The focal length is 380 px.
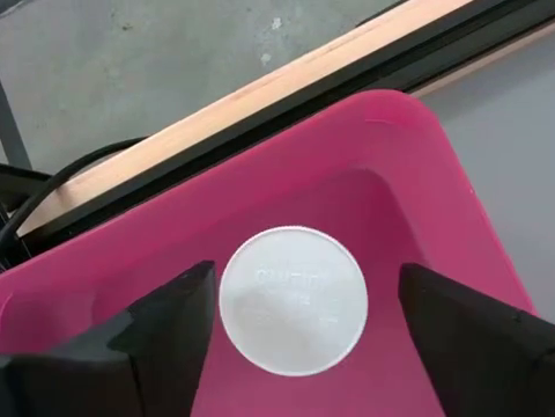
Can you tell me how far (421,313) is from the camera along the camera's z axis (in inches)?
3.65

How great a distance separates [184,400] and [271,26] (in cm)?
89.6

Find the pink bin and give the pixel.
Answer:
(412,152)

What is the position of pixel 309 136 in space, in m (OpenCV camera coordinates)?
(0.011, -0.024, 0.127)

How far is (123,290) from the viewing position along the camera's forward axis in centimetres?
19.4

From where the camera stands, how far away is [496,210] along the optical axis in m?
0.167

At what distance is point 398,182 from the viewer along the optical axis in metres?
0.169

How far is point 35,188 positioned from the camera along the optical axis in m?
0.218

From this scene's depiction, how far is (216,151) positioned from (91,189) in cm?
7.2

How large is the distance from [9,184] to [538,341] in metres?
0.244

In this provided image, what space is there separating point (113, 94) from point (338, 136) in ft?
3.065

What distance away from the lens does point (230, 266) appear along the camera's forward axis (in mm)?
116

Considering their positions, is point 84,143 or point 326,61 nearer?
point 326,61

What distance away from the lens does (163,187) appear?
7.78 inches

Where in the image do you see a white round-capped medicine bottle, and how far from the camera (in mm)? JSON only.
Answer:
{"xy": [295, 302], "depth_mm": 111}

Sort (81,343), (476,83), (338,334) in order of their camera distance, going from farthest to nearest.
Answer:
(476,83), (338,334), (81,343)

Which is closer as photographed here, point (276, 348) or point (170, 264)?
point (276, 348)

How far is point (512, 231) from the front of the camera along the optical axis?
166mm

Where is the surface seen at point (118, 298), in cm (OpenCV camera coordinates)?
(-8.3, 4.7, 19.4)
